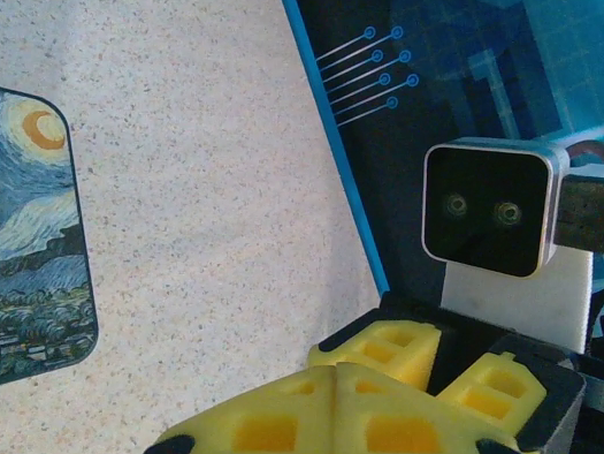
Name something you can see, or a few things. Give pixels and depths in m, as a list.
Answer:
- blue-and-yellow swirl-painted rectangular tin [17, 237]: 0.198 m
- speckled worktop [191, 121]: 0.424 m

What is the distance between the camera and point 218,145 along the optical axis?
1.462ft

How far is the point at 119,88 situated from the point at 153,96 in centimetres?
3.4

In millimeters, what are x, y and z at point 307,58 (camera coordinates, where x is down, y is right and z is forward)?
(-260, 9, 688)

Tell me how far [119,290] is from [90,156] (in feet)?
0.321

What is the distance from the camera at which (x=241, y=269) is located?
425mm

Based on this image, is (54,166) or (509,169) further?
(54,166)

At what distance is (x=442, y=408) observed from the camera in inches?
2.76

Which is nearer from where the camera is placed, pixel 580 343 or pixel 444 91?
pixel 580 343

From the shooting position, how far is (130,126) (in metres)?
0.362

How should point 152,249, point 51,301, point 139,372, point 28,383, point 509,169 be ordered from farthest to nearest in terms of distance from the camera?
point 152,249 → point 139,372 → point 28,383 → point 51,301 → point 509,169

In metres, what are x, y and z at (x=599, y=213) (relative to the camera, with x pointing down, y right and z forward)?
(-0.004, 0.091, 0.130)

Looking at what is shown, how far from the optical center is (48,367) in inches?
7.68

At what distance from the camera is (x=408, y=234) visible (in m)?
0.686

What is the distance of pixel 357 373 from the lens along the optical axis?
8.4 cm

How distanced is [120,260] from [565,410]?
29.2 cm

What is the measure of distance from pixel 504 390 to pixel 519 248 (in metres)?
0.047

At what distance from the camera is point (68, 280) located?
0.695 ft
